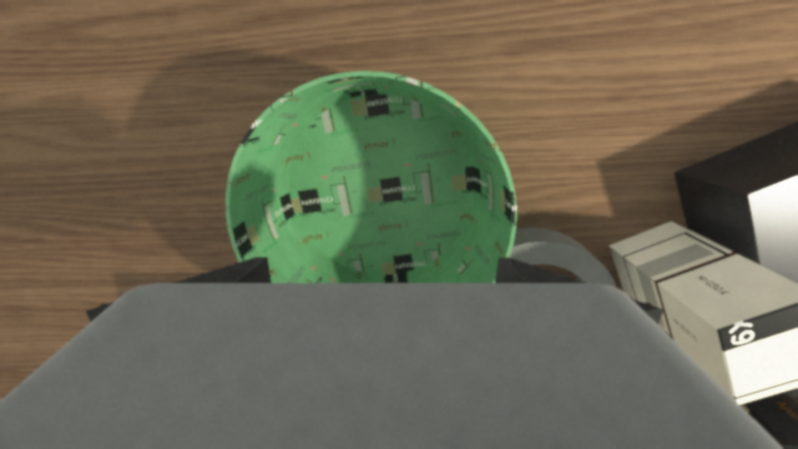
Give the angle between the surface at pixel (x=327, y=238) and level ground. About 0 deg.
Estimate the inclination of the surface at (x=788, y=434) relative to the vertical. About 0 deg.
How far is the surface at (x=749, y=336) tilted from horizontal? About 0 deg.
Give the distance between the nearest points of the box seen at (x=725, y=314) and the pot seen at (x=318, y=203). About 8.7 centimetres.
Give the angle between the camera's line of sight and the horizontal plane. About 70 deg.
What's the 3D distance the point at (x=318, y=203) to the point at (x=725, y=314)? About 21.7 centimetres.
